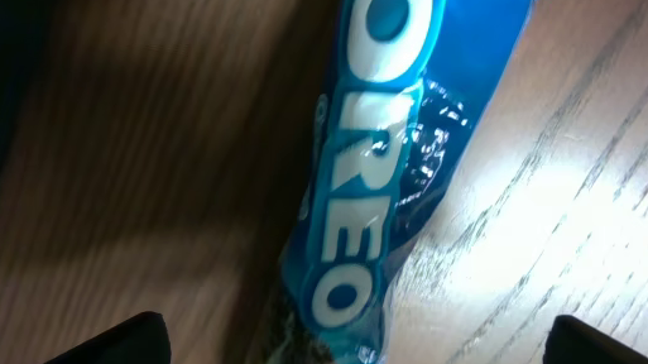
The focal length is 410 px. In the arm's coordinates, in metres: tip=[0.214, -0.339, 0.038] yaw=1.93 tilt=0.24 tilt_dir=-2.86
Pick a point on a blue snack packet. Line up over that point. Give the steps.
Blue snack packet: pixel (432, 14)
Spot straight below the gripper: (349, 336)
Offset right in the picture ≈ 0.015 m
Offset up in the picture ≈ 0.069 m
Picture right, in the arm's axes = (cos(yaw), sin(yaw)) = (cos(1.93), sin(1.93)) = (-0.352, 0.936)
Picture up, in the arm's axes = (-sin(yaw), cos(yaw)) = (-0.936, -0.352)
Move = offset right * picture right + offset up * picture up = 0.015 * (-0.352, 0.936) + 0.069 * (-0.936, -0.352) = (-0.070, -0.010) m
New position = tip + move = (0.214, -0.339) + (-0.070, -0.010) = (0.144, -0.349) m
Distance to move = sqrt((-0.070)^2 + (-0.010)^2) = 0.071 m
Lined up already (within 0.02 m)? 0.071 >= 0.02, so no
